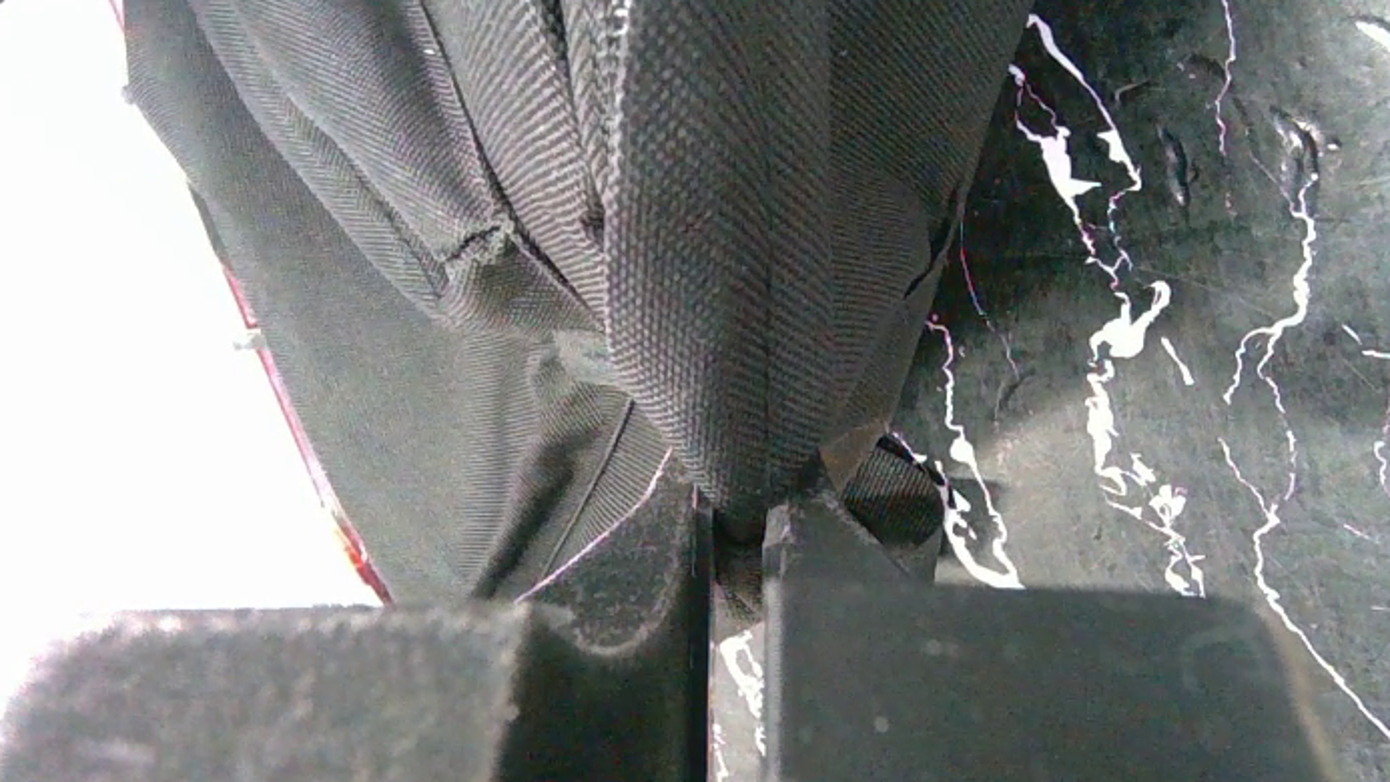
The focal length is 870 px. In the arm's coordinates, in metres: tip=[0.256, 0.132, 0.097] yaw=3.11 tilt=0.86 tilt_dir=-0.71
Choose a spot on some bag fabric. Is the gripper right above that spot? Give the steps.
Bag fabric: pixel (618, 297)
Spot straight below the gripper: (1003, 324)
Offset right in the picture ≈ 0.015 m, ignoring height (the point only appears left of the landing spot because of the viewpoint)
Offset up in the picture ≈ 0.040 m
Picture right, in the arm's axes = (cos(yaw), sin(yaw)) = (cos(3.11), sin(3.11)) = (-1.000, 0.032)
Picture up, in the arm's axes = (-sin(yaw), cos(yaw)) = (-0.032, -1.000)
Move = offset right * picture right + offset up * picture up = 0.015 * (-1.000, 0.032) + 0.040 * (-0.032, -1.000) = (-0.016, -0.040) m
Goal = tip + move = (0.256, 0.132) + (-0.016, -0.040) = (0.240, 0.092) m
Length of the move = sqrt((-0.016)^2 + (-0.040)^2) = 0.043 m
Lined up (within 0.02 m)? 0.043 >= 0.02, so no
